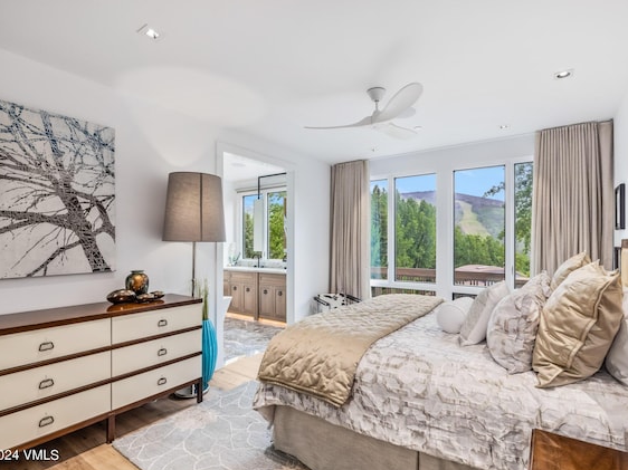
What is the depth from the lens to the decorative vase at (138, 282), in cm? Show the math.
Edge pixels: (137, 270), (137, 295)
Actual size across the view ≈ 19.4 cm
Size in the image = 295 − 270 = 25 px
Focal length ≈ 350 px
Distance = focal length × actual size / size in the image = 350 × 19.4 / 25 = 271.6 cm
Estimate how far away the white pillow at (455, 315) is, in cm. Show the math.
Edge pixels: (465, 296), (448, 333)
Actual size across the view ≈ 25.7 cm
Size in the image = √((465 − 448)² + (333 − 296)²) = 41 px
Distance = focal length × actual size / size in the image = 350 × 25.7 / 41 = 219.4 cm
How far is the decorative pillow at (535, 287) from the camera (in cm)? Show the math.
Edge pixels: (521, 286), (546, 300)
Actual size across the view ≈ 15.9 cm
Size in the image = √((546 − 521)² + (300 − 286)²) = 29 px
Distance = focal length × actual size / size in the image = 350 × 15.9 / 29 = 191.9 cm
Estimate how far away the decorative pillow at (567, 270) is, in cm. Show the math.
Edge pixels: (550, 284), (588, 254)
Actual size across the view ≈ 33.2 cm
Size in the image = √((588 − 550)² + (284 − 254)²) = 48 px
Distance = focal length × actual size / size in the image = 350 × 33.2 / 48 = 242.1 cm
